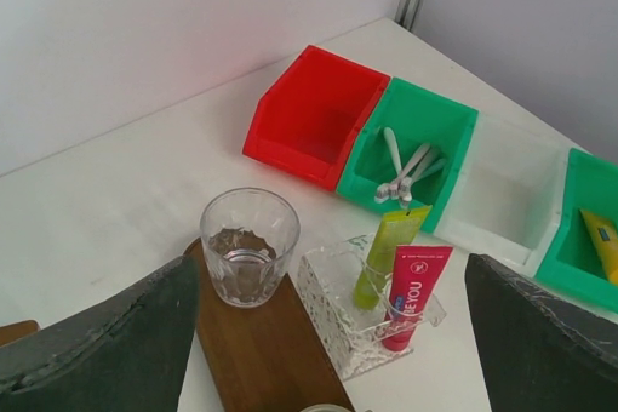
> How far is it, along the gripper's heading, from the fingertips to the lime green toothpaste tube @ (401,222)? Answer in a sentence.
Along where the gripper points, the separation between its tips and the lime green toothpaste tube @ (401,222) is 0.185 m.
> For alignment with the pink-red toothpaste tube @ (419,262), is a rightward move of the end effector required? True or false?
True.
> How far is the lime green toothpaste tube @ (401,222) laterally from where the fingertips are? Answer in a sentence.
Relative to the jaws, the side-to-side position of the lime green toothpaste tube @ (401,222) is 0.055 m right.
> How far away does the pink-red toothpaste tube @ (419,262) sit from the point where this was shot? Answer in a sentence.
The distance between the lens and the pink-red toothpaste tube @ (419,262) is 0.424 m.
